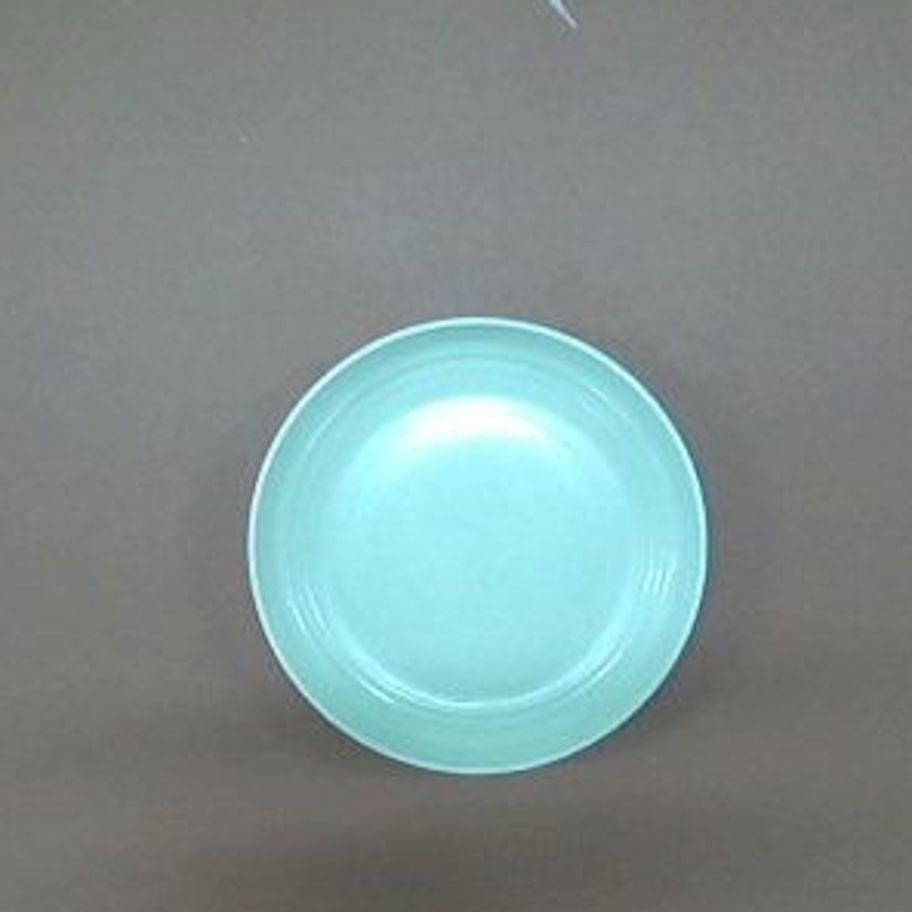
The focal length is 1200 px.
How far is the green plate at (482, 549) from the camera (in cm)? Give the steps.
Physical span ≈ 19.8 cm
Edge pixels: (248, 546), (707, 546)
Span in pixels = 707 - 248 = 459 px
Depth = focal length × physical span / span in pixels = 1200 × 19.8 / 459 = 51.8 cm
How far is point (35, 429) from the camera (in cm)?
53.4
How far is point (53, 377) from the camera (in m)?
0.531
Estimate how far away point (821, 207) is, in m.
0.517
